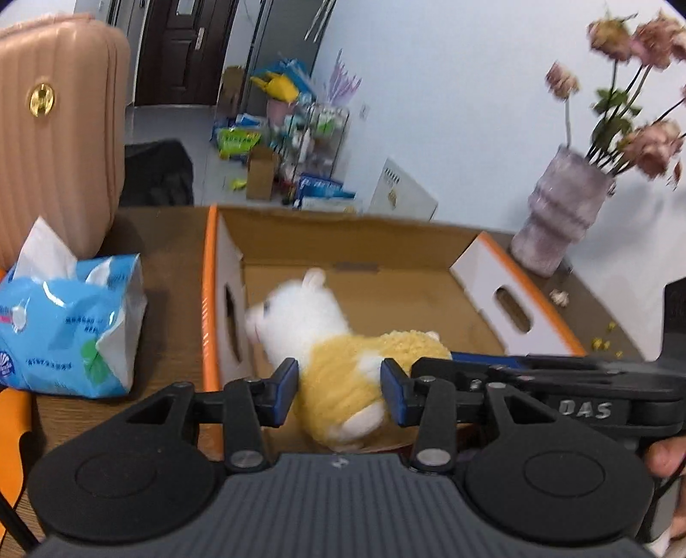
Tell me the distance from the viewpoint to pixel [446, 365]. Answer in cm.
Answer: Pixel [446, 365] appears at a camera distance of 13.8 centimetres.
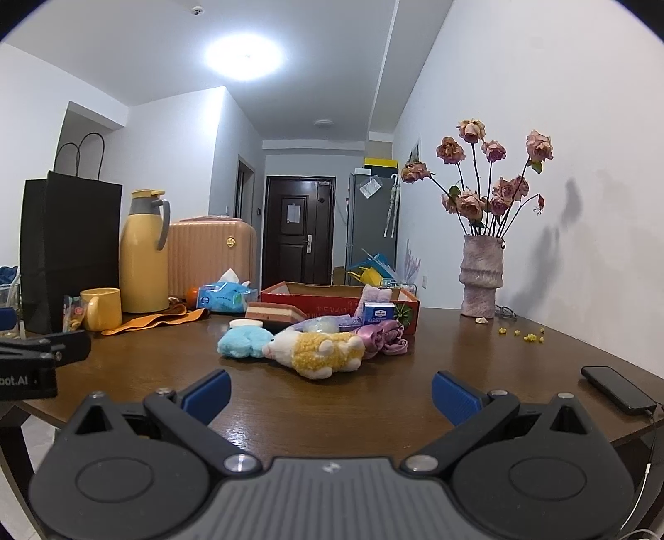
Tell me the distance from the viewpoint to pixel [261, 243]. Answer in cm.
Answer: Pixel [261, 243] appears at a camera distance of 509.9 centimetres.
